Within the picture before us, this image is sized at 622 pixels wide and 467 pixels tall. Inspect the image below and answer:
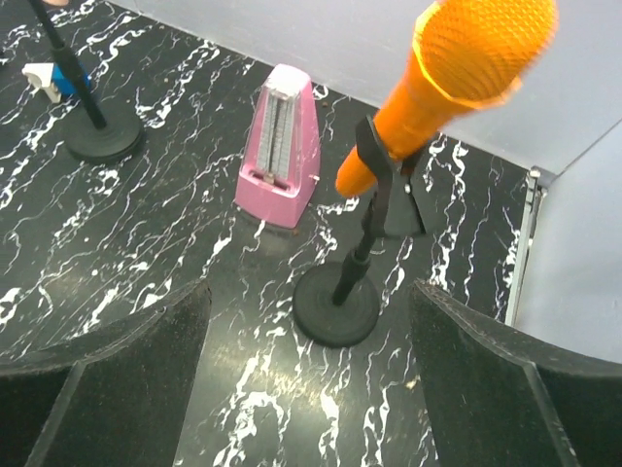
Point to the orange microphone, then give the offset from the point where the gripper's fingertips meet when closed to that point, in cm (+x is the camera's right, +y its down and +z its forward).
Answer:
(442, 83), offset (5.6, -8.4, 0.9)

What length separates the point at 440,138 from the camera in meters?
0.634

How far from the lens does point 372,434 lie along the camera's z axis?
1.378 ft

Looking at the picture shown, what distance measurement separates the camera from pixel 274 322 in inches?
18.28

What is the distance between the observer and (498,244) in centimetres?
55.4

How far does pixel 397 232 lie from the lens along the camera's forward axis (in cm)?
23.5

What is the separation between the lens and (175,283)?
0.471m

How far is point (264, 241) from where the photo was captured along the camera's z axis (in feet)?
1.679

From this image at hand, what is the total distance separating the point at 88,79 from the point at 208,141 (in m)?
0.228

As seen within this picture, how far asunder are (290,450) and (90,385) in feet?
1.284

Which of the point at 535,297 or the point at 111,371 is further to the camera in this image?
the point at 535,297

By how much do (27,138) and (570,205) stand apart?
786mm

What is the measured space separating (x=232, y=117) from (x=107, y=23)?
0.309 m

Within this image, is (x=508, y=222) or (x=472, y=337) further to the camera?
(x=508, y=222)

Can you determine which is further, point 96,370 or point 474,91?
point 474,91

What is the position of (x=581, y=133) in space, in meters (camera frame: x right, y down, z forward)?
(0.398, -0.152, 0.554)

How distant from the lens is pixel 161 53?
0.650 m

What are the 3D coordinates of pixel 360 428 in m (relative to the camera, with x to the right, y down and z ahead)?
(0.054, 0.212, 0.422)
